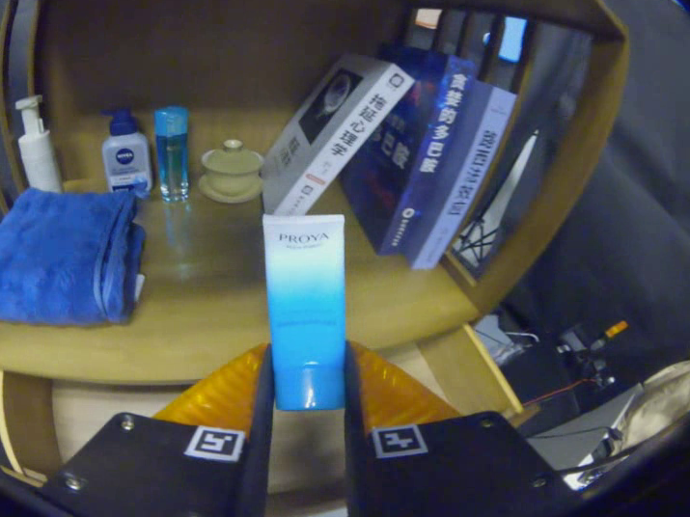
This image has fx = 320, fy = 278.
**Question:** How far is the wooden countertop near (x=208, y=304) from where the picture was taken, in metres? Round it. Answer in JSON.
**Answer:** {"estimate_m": 0.27}

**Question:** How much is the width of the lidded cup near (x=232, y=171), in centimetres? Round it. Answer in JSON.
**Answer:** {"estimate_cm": 7}

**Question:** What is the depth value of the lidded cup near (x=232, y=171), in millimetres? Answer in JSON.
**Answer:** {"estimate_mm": 362}

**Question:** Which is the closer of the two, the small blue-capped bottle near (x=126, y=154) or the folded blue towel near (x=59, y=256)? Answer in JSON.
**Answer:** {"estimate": "folded blue towel"}

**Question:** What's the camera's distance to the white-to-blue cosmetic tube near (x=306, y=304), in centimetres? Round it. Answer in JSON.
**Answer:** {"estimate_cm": 14}

